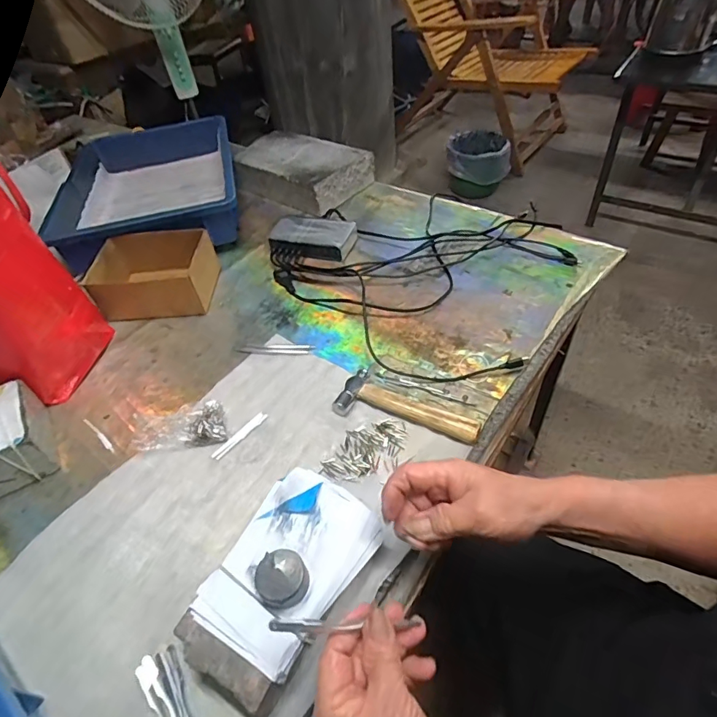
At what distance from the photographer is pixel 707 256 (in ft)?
4.408

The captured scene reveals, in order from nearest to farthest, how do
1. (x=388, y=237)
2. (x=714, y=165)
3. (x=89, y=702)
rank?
(x=89, y=702), (x=388, y=237), (x=714, y=165)

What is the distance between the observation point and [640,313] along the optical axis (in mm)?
1278

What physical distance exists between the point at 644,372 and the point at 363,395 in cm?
92.8

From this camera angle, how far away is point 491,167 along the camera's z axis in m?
1.619

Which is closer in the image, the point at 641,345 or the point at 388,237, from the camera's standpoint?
the point at 388,237

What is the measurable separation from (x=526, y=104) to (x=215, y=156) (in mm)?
1443

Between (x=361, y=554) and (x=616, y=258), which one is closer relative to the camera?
(x=361, y=554)

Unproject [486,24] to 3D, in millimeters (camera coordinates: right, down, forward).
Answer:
(408, -1063, 1476)

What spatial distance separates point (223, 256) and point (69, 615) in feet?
1.706

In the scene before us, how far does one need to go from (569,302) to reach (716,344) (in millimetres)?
842

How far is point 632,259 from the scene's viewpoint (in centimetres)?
137.0

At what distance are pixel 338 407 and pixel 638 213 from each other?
1.405m

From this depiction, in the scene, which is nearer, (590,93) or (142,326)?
(142,326)

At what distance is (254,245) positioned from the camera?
75.3cm

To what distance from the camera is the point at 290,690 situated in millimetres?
349

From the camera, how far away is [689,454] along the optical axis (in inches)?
38.67

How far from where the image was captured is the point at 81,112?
1235 millimetres

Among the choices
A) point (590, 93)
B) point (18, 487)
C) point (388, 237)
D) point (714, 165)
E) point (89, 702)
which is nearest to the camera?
point (89, 702)

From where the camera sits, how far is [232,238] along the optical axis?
28.63 inches

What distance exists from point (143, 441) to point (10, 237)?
0.810 feet

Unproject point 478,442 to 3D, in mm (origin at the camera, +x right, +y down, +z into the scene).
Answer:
(122, 85, 472)

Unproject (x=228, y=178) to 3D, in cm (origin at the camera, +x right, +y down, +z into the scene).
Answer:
(-20.2, -28.0, 71.9)
